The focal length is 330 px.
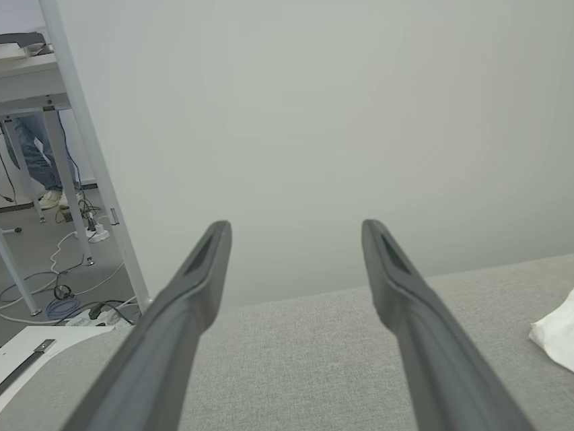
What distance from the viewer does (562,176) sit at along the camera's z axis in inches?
25.20

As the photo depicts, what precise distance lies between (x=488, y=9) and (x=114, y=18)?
23.93 inches

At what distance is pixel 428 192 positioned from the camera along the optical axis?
639mm

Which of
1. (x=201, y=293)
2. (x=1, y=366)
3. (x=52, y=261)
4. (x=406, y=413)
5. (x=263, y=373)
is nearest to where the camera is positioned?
(x=201, y=293)

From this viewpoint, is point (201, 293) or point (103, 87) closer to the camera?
point (201, 293)

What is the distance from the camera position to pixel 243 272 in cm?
68.9

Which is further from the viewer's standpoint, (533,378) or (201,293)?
(533,378)

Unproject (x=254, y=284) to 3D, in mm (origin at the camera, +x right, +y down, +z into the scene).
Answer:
(-70, 147, 700)

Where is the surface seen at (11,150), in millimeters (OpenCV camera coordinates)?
(-1970, -464, 2231)

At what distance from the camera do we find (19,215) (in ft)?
7.96

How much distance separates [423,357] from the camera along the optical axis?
66 mm

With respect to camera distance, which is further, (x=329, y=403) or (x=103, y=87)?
(x=103, y=87)

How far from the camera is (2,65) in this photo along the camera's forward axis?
59.7 centimetres

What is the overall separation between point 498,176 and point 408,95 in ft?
0.81

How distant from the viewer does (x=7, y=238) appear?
6.619 ft

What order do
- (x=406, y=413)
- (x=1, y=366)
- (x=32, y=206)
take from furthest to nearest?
(x=32, y=206), (x=1, y=366), (x=406, y=413)

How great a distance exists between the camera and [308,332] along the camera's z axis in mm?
375

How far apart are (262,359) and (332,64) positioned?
1.516 ft

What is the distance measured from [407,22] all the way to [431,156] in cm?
23.3

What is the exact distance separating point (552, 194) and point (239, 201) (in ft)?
2.06

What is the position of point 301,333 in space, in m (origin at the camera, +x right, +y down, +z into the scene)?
(0.016, 0.134, 0.377)

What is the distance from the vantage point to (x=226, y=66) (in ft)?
1.76

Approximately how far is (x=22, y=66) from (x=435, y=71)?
76.5 cm
